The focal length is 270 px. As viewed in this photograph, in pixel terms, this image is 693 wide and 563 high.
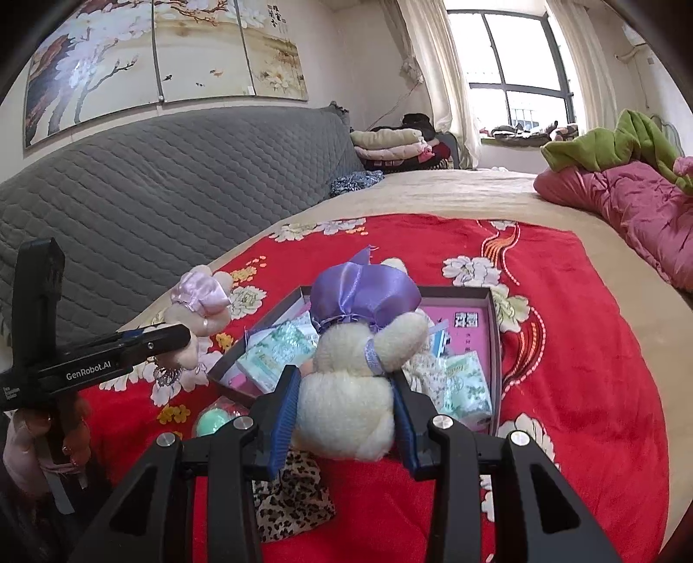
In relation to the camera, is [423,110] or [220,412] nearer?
[220,412]

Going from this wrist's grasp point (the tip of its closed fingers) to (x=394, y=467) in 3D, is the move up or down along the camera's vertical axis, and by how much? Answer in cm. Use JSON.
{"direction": "down", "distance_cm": 9.6}

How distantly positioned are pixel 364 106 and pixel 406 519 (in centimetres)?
308.1

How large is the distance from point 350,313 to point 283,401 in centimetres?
5.1

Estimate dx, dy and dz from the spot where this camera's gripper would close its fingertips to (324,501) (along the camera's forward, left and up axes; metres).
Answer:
(0.034, 0.016, -0.116)

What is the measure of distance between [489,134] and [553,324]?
2912 mm

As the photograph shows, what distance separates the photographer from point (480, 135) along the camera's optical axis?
205.1 centimetres

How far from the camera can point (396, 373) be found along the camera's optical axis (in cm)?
10.9

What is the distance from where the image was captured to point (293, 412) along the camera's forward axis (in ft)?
0.328

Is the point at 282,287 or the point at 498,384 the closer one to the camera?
the point at 498,384

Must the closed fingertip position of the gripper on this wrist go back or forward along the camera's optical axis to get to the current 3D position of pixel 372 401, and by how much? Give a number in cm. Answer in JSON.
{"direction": "back", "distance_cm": 3.3}

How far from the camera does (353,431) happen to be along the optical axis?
92 mm

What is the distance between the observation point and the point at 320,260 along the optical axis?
567 mm

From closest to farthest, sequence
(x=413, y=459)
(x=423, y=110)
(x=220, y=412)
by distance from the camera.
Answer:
(x=413, y=459), (x=220, y=412), (x=423, y=110)

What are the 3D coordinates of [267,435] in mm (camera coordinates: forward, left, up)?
(75, 24, -42)

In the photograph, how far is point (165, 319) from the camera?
20.2 cm

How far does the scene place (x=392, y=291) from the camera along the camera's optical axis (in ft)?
0.405

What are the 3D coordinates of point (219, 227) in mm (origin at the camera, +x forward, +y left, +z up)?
(804, 419, 257)

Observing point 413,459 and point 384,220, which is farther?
point 384,220

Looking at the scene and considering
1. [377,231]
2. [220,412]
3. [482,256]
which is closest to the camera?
[220,412]

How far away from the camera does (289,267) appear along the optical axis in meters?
0.570

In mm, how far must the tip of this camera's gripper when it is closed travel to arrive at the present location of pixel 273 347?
168

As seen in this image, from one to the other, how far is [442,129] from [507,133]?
2.486 ft

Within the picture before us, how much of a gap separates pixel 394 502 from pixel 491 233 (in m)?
0.537

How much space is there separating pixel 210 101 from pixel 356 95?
1900 mm

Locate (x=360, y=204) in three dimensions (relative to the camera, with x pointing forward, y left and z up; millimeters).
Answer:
(985, -62, 383)

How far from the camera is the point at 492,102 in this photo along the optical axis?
216.4 cm
